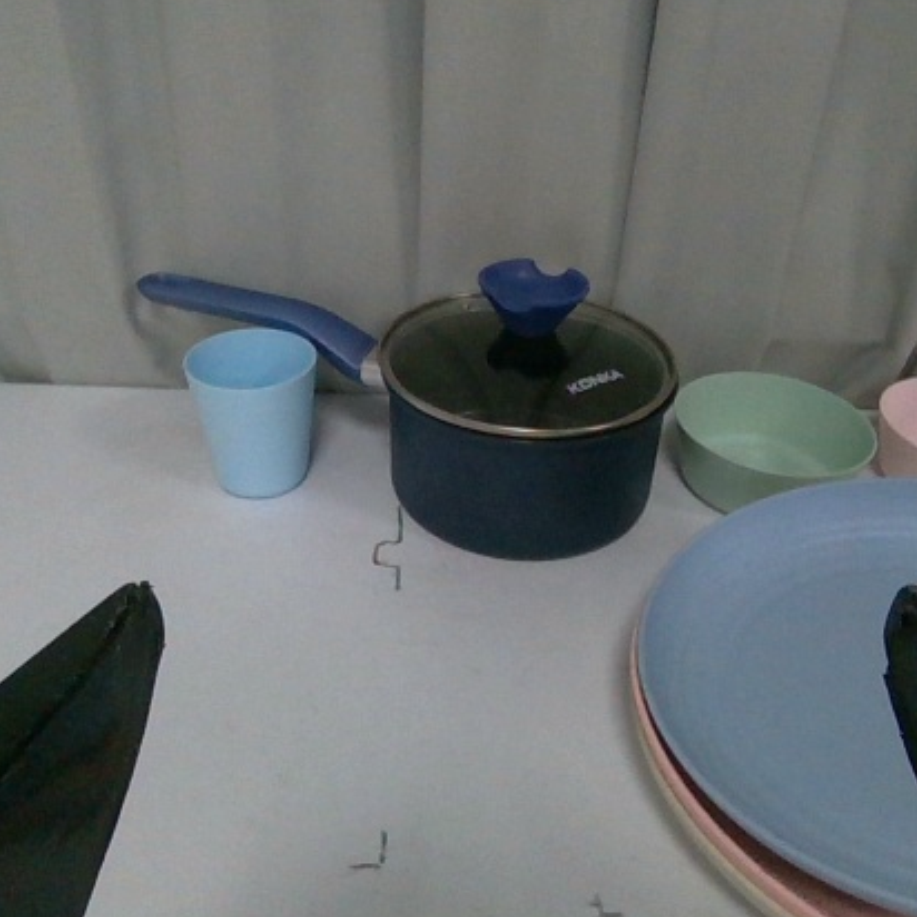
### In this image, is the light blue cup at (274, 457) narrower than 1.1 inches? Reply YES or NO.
NO

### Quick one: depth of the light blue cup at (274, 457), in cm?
Its depth is about 52.9 centimeters.

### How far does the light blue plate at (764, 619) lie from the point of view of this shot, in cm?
It's 44.1 centimeters away.

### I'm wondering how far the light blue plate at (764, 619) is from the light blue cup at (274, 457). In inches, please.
Approximately 11.1 inches.

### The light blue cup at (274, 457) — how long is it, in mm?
My estimate is 103 millimeters.

